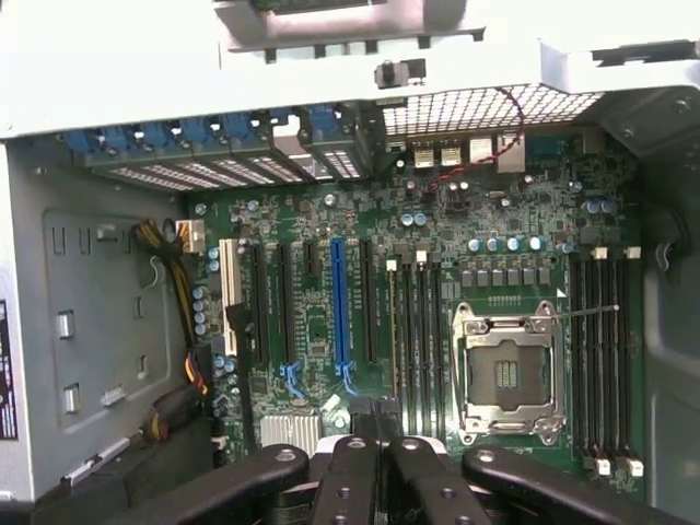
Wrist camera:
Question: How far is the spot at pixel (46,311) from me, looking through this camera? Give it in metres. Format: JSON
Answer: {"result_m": 0.204}

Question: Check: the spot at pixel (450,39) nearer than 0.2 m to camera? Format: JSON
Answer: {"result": false}

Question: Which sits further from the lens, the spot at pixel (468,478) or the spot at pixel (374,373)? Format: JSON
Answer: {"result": "spot at pixel (374,373)"}

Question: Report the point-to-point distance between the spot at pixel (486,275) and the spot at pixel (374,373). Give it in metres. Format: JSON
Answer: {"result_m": 0.107}

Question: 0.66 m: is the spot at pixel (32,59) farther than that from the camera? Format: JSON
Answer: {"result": false}

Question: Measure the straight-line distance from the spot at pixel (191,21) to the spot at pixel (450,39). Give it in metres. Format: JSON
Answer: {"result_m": 0.204}

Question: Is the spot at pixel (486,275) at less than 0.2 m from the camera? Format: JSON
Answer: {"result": false}

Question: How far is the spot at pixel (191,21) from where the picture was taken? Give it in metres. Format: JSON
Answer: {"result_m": 0.341}

